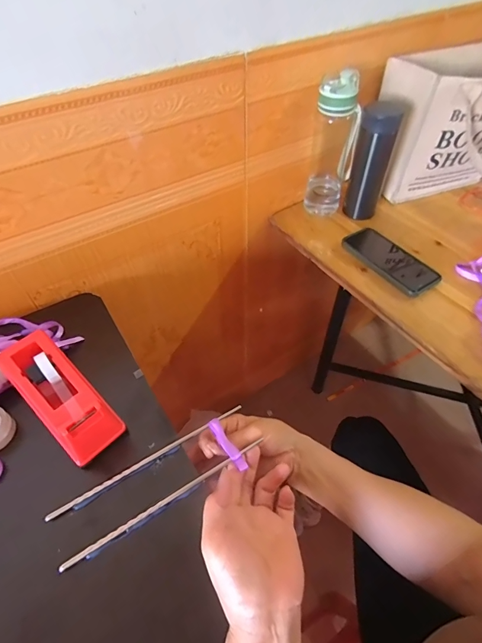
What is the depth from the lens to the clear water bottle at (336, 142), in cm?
65.2
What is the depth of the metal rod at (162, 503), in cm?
36.9
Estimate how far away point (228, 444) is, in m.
0.398
